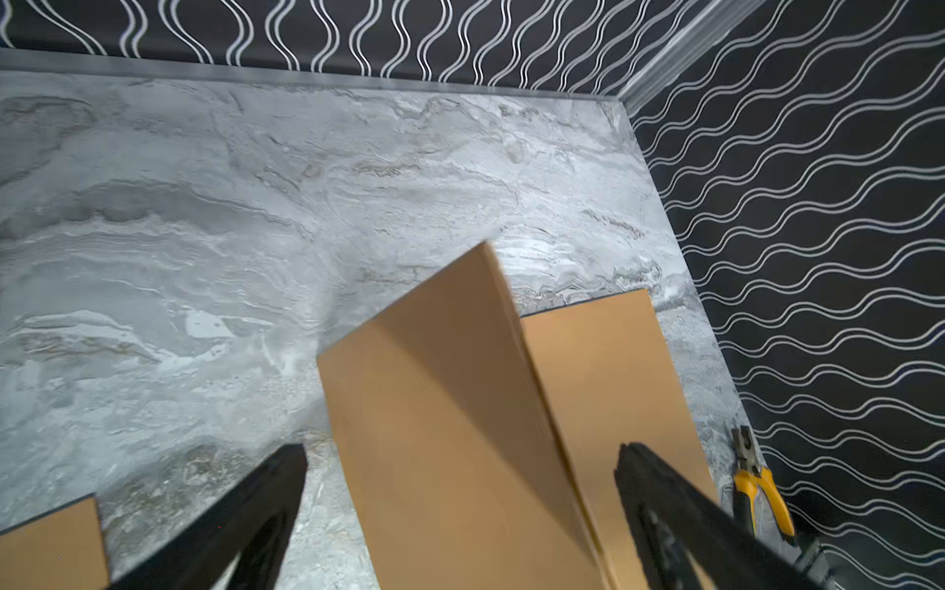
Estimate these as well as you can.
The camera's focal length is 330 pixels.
Lining my fingers up with the bag at column 451, row 434 takes a sideways move of 0.3 inches left.
Along where the gripper points, the separation between its tips and the bag at column 451, row 434 is 2.0 inches.
